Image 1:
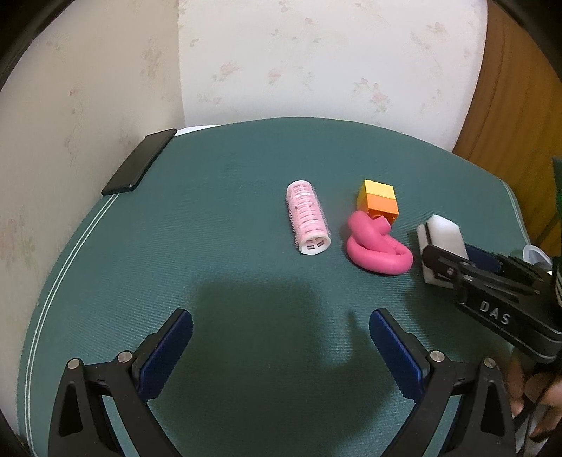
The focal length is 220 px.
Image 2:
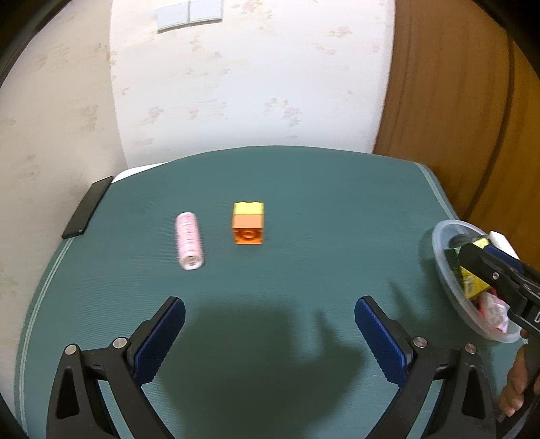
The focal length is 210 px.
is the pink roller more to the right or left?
left

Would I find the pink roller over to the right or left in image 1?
right

